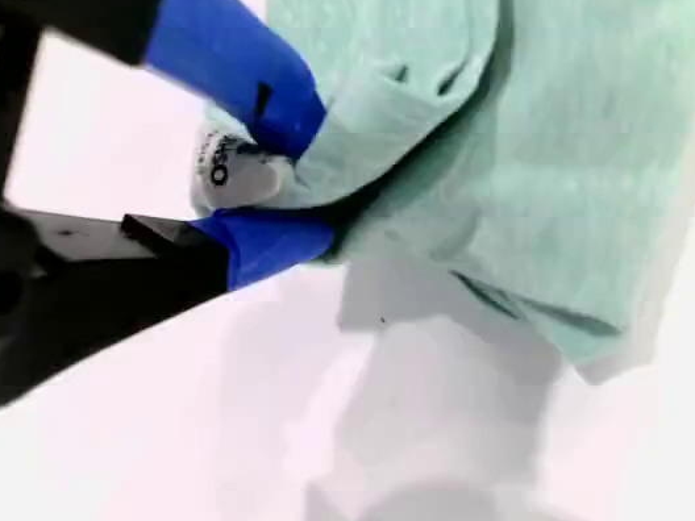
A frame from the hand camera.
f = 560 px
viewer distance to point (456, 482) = 11.9 centimeters
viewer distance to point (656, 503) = 9.2 centimeters
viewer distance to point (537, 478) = 10.7 centimeters
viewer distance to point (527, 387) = 11.3 centimeters
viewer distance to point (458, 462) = 12.0 centimeters
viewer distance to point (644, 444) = 9.5 centimeters
